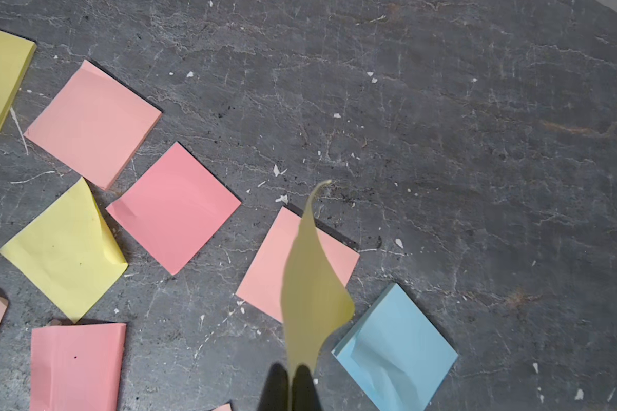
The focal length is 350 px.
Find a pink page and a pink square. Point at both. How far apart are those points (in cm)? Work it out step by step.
Pink page: at (75, 365), depth ≈ 25.6 cm
Pink square: at (178, 202), depth ≈ 28.6 cm
Gap in the image plane ≈ 12.9 cm
Depth gap = 28.6 − 25.6 = 3.0 cm
Distance = √(gap in the image plane² + depth gap²) = √(12.9² + 3.0²) = 13.2 cm
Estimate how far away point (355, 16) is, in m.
0.342
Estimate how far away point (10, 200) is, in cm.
26.8
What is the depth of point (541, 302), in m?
0.327
